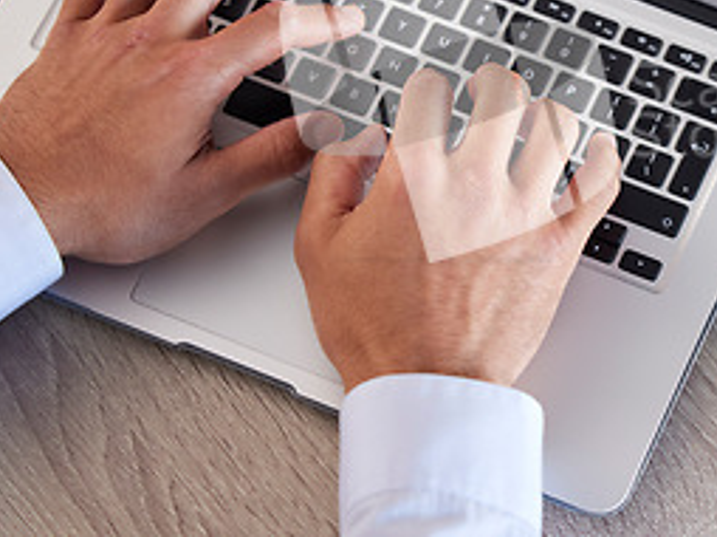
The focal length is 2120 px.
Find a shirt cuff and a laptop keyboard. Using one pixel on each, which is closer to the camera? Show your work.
Shirt cuff: pixel (441, 453), depth ≈ 82.9 cm
Laptop keyboard: pixel (458, 40), depth ≈ 91.5 cm
Depths: 82.9 < 91.5
Closer: shirt cuff
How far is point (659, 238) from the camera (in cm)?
88.5
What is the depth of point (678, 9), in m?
0.93
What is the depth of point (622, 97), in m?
0.91
